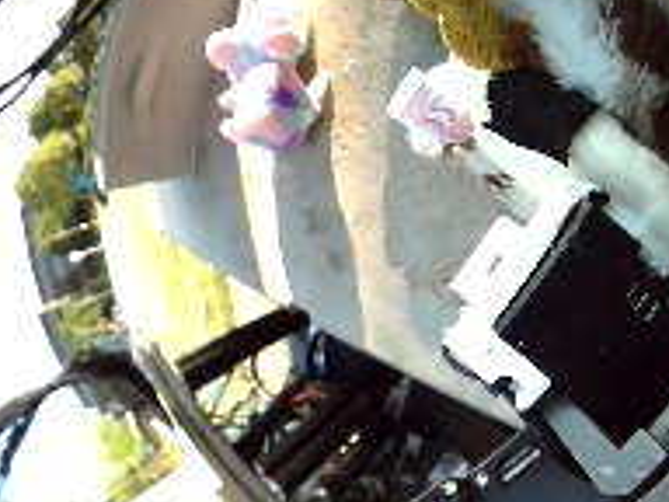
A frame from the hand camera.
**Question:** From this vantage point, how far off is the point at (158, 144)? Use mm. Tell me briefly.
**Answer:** That's 375 mm.

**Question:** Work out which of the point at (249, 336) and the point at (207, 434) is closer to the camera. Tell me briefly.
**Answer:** The point at (207, 434) is closer to the camera.

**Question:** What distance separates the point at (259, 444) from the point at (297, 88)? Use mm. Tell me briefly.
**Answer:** About 608 mm, straight-line.

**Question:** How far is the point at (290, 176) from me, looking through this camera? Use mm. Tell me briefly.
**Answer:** 292 mm.

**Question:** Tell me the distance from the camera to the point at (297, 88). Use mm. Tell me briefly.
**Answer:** It's about 212 mm away.

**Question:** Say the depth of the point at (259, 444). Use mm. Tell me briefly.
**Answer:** Close to 465 mm.

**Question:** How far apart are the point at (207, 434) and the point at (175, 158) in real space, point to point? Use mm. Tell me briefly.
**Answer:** They're about 432 mm apart.

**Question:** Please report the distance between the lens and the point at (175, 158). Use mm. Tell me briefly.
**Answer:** Close to 414 mm.

